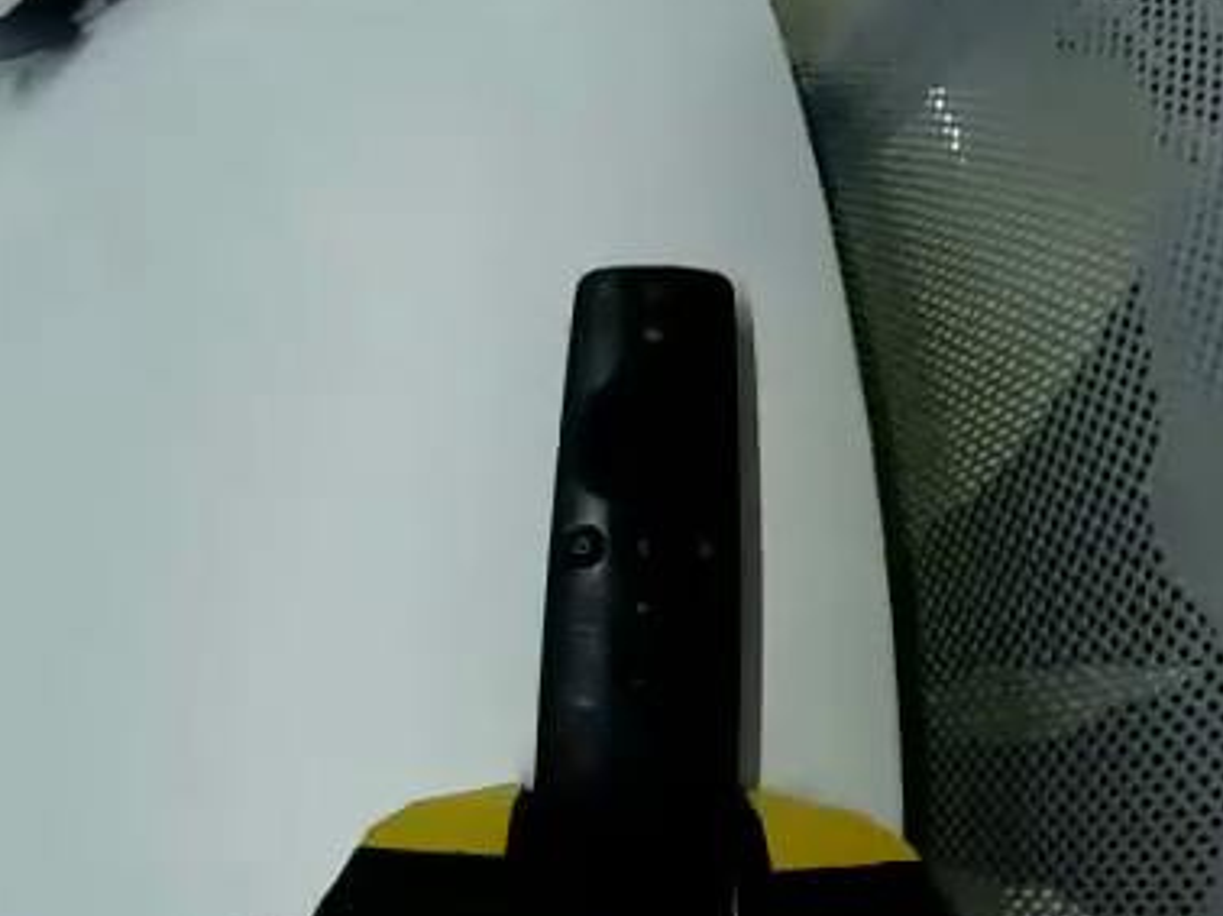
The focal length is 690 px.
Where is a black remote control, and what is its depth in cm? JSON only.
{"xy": [629, 817], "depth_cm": 10.2}
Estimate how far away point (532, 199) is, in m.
0.18
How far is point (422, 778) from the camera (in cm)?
12.7
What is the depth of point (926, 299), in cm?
18.8
